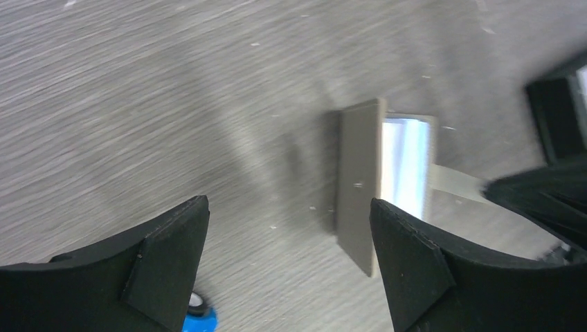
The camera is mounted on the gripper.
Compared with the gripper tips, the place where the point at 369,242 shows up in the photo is lower.
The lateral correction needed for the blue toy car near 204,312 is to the left.
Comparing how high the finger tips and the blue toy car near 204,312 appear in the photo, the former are higher.
